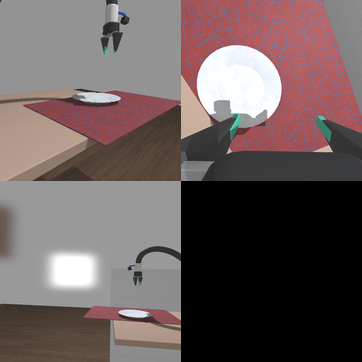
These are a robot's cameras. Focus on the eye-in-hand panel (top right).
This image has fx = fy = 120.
Prompt: Camera-to-plate at (239,85) range?
(a) 59.6 in
(b) 28.1 in
(c) 6.2 in
(d) 13.2 in
Response: d

Prompt: Which is closer to the camera if you compare the spot at (342,23) and the spot at (265,65)?
(a) the spot at (265,65)
(b) the spot at (342,23)
Response: a

Prompt: Estimate how far from the lens the spot at (316,48) is.
(a) 6.3 in
(b) 3.2 in
(c) 24.6 in
(d) 12.5 in
Response: d

Prompt: i need the depth for the spot at (235,48)
(a) 5.7 in
(b) 11.8 in
Response: b

Prompt: Distance between the spot at (205,58) and the plate at (239,85) please
(a) 4.6 in
(b) 2.5 in
Response: a

Prompt: How far is the spot at (214,1) from the spot at (192,57)?
(a) 3.1 in
(b) 6.0 in
(c) 11.9 in
Response: b

Prompt: Could you work out the distance between the spot at (342,23) and the spot at (316,48)?
(a) 31.1 in
(b) 16.4 in
Response: b

